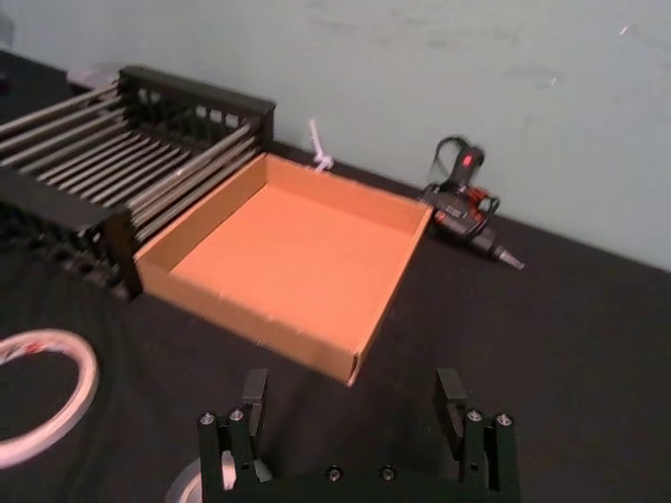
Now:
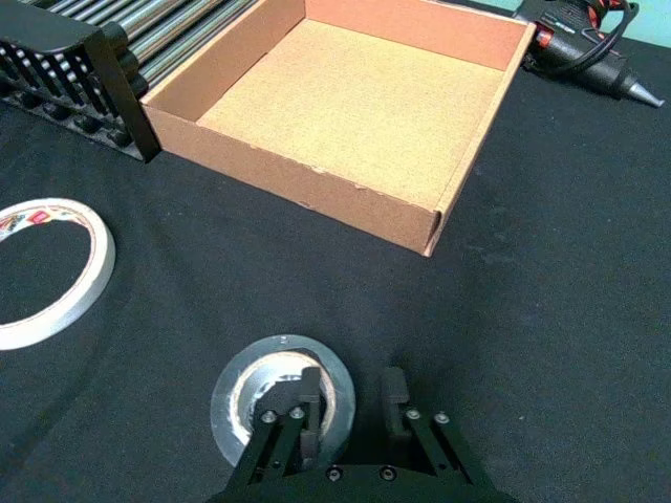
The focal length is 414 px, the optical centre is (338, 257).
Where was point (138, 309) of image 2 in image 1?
[115, 428]
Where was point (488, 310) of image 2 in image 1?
[393, 428]
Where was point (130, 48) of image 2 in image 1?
[132, 220]
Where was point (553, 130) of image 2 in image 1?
[447, 284]
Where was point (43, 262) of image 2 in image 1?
[33, 386]
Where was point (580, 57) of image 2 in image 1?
[465, 231]
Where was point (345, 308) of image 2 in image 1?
[285, 427]
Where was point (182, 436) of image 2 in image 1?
out of view
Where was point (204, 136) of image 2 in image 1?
[182, 285]
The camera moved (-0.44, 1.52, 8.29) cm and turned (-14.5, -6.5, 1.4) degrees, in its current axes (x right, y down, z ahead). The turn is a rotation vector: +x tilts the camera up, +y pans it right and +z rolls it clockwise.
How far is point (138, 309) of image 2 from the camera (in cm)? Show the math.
Match in image 1: (115, 428)
Lens distortion: small
Corrected for the turn = (115, 428) rotated by (14.5, 6.5, -1.4) degrees = (187, 314)
Shift in x = 187 - 138 = 49 px
Pixels from centre = 187 - 338 = -151 px
Depth = (focal length · move right - pixels from centre · move ahead) / shift = (414 · (-0.44) - (-151) · 8.29) / 49 = (-182.16 - (-1251.79)) / 49 = 1069.63 / 49 = 21.8 cm
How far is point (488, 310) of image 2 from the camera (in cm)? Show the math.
Match in image 1: (393, 428)
Lens distortion: small
Corrected for the turn = (393, 428) rotated by (14.5, 6.5, -1.4) degrees = (439, 315)
Shift in x = 439 - 488 = -49 px
Pixels from centre = 439 - 338 = 101 px
Depth = (focal length · move right - pixels from centre · move ahead) / shift = (414 · (-0.44) - 101 · 8.29) / (-49) = (-182.16 - 837.29) / (-49) = -1019.45 / (-49) = 20.8 cm
